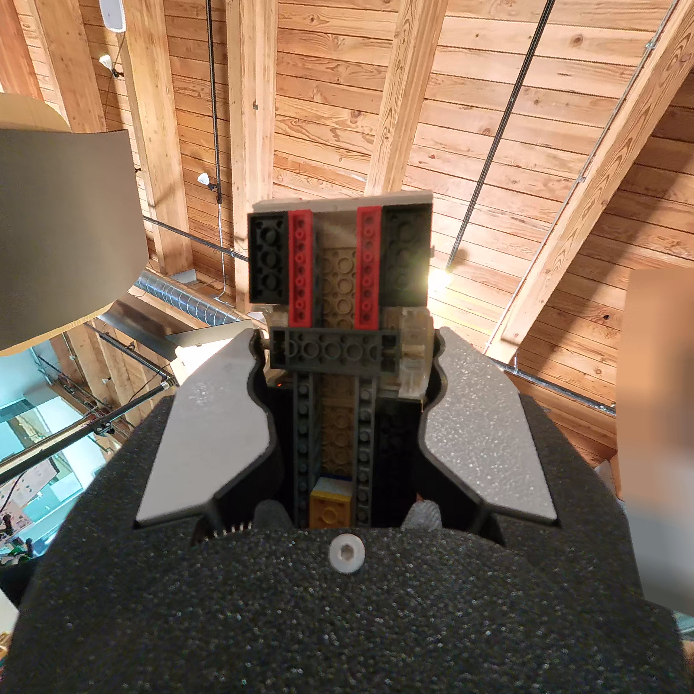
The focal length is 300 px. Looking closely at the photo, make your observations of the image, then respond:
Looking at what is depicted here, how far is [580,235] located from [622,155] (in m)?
0.376

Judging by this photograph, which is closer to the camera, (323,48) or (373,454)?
(373,454)

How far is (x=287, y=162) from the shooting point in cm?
270.7

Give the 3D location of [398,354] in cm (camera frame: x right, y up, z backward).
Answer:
(1.8, -0.3, -10.4)

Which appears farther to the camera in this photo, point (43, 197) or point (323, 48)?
point (323, 48)

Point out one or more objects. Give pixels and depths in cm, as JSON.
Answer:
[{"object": "brick-built vehicle", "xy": [339, 271], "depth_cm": 11.0}, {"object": "wooden ceiling", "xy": [494, 109], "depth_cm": 188.2}]

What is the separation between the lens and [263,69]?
7.611ft

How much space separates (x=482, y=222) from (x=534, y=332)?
92.5 cm

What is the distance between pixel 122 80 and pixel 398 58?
3.277m

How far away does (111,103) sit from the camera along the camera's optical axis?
11.200 ft

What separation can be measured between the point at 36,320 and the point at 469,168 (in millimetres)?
2396

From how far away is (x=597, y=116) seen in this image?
1.681 meters

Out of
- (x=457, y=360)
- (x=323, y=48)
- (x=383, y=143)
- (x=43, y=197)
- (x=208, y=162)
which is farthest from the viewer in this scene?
(x=208, y=162)

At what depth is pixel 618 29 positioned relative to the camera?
5.011 ft

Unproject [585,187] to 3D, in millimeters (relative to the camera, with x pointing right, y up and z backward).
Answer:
(1271, 845, -1592)

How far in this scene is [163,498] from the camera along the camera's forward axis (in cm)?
6.1

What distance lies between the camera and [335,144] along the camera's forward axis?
2.439m

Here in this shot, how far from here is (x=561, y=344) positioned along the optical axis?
224.6 cm
